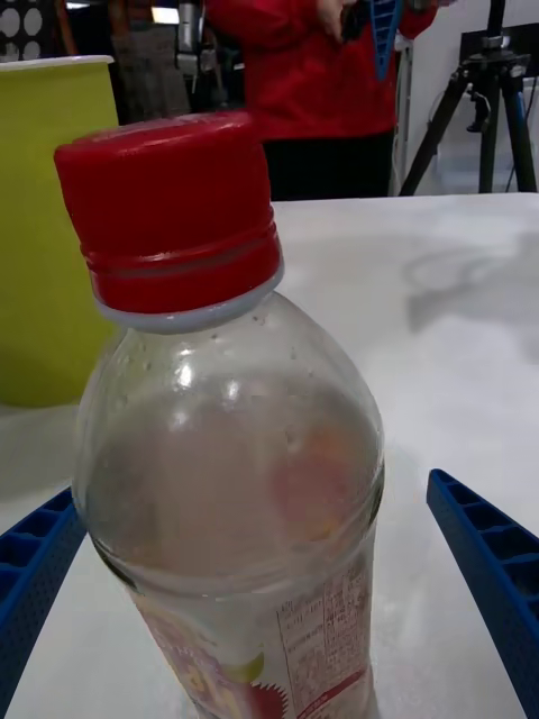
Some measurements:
(1) distance camera the surface at x=395, y=626
Solution: 197 mm.
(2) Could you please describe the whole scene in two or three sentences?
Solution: A clear plastic bottle with a red cap and a printed label stands on a white surface, between two blue gripper fingers. A yellow-green container is on the left. In the background, there is a person in a red jacket and dark bottoms, along with a black tripod.
(3) what is distance of the surface at x=69, y=243 to the camera
Solution: 300 mm.
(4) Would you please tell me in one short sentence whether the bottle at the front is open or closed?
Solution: The bottle is closed.
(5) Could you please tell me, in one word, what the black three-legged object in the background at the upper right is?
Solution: Tripod
(6) Depth estimate for the bottle at x=226, y=451, please.
Solution: 73 mm.
